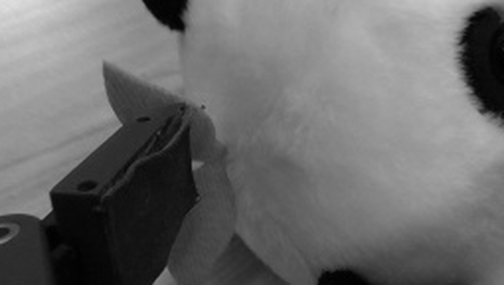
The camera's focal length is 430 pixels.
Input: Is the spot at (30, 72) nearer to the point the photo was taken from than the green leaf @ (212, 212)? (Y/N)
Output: N
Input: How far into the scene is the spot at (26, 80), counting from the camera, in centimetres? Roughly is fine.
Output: 16
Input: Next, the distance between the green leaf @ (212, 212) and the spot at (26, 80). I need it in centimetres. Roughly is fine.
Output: 10
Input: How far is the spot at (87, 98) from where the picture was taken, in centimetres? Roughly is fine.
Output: 16
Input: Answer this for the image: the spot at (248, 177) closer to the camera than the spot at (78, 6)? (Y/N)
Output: Y
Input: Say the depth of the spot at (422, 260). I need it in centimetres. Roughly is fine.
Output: 9
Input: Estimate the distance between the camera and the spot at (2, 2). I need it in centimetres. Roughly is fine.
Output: 18
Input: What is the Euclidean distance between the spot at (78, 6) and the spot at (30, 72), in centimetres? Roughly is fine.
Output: 4
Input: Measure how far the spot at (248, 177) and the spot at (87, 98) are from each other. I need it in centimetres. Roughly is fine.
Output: 9
